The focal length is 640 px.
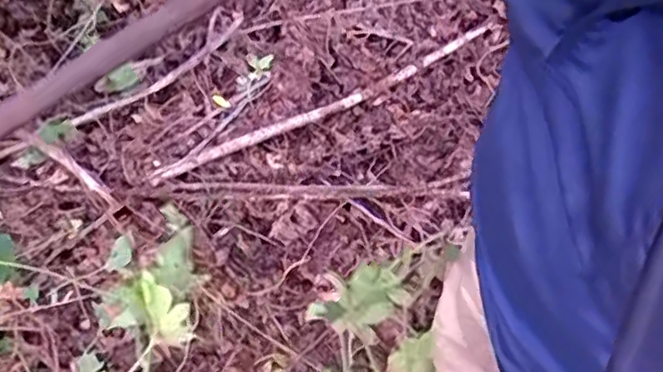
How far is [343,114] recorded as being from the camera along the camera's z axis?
5.200ft

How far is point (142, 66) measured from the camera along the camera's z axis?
149.7 cm

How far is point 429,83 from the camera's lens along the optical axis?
5.340 feet

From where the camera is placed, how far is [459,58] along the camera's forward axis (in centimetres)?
163.8

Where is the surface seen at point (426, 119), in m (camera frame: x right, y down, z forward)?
(0.233, -0.164, 1.566)

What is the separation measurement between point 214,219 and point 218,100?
1.020ft

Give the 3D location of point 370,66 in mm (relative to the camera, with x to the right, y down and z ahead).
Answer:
(103, -313, 1668)

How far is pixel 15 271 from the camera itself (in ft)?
3.970

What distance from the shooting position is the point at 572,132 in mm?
288

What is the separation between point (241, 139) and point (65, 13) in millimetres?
537

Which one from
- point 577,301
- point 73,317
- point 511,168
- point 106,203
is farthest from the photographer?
point 106,203

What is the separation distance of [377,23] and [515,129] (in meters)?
1.408

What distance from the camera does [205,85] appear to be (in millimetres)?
1553

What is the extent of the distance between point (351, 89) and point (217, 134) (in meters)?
0.365

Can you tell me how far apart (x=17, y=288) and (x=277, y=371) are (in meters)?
0.517

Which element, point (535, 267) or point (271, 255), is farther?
point (271, 255)

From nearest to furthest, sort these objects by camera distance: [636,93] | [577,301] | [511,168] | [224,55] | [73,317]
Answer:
[636,93] < [577,301] < [511,168] < [73,317] < [224,55]

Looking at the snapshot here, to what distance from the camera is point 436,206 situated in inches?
55.18

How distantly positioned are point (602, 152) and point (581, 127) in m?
0.016

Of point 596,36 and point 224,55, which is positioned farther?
point 224,55

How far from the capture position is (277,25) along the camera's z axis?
1661 millimetres

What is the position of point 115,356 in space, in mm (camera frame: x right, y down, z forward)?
(-413, 325, 1221)

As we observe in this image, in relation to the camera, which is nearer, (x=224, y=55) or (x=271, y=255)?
(x=271, y=255)
